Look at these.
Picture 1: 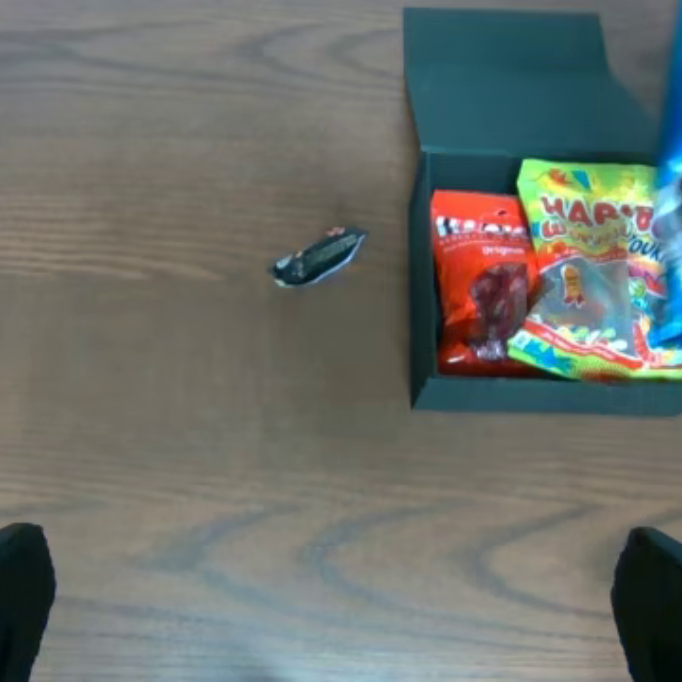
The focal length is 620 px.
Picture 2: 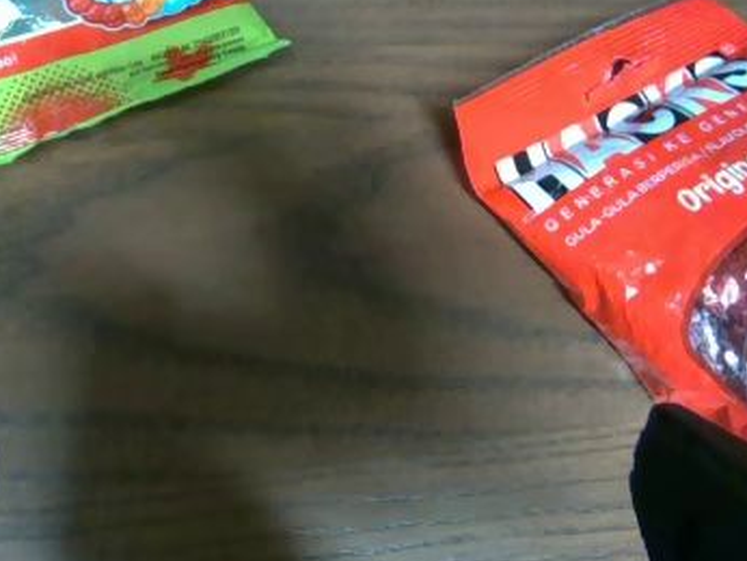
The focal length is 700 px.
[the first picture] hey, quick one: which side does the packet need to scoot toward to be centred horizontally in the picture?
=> left
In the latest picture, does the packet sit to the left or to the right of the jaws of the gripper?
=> right
